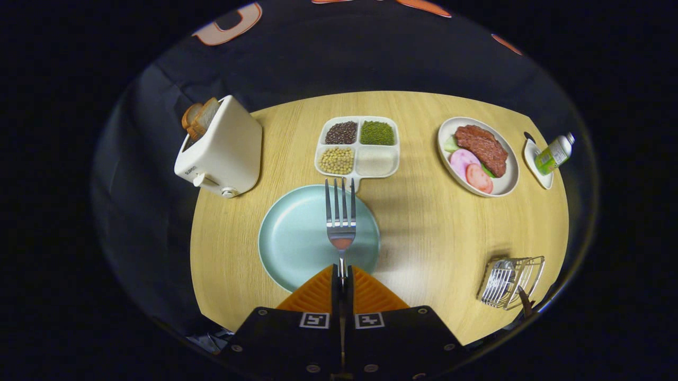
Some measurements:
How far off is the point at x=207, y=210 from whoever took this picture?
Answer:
14.6 inches
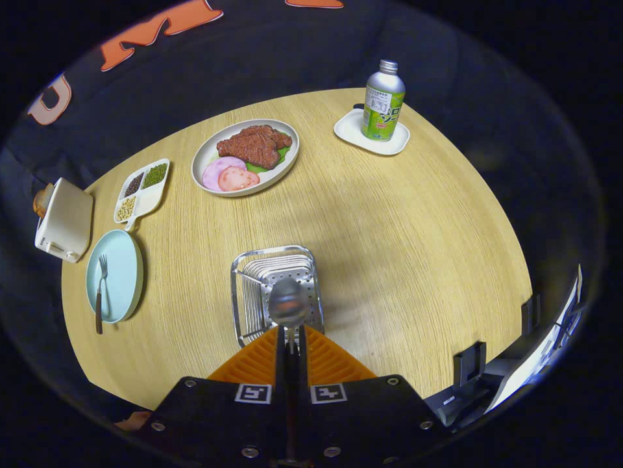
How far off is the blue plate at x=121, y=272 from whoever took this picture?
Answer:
10.9 inches
